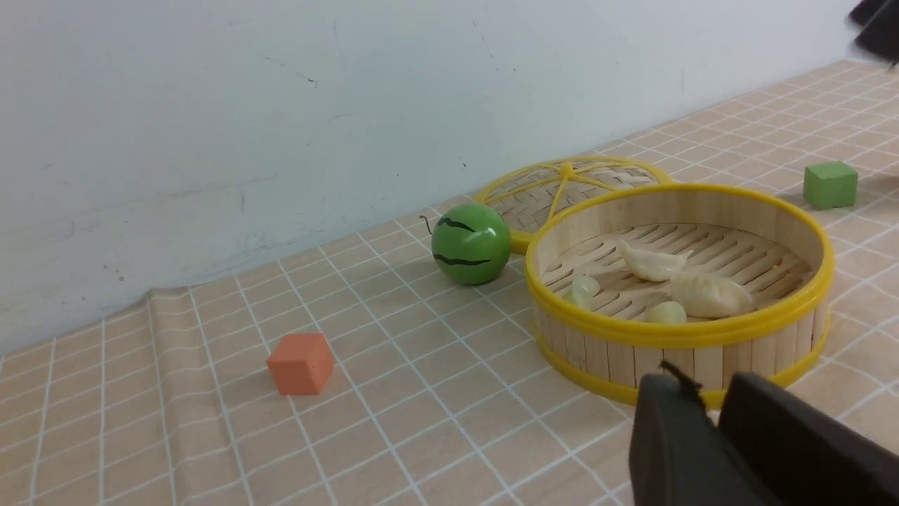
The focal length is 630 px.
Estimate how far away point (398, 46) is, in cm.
70.5
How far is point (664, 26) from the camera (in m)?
0.835
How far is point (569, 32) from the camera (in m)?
0.783
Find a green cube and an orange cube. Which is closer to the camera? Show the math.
Green cube: at (831, 178), depth ≈ 59.5 cm
Orange cube: at (300, 360), depth ≈ 48.7 cm
Depths: 48.7 < 59.5
Answer: orange cube
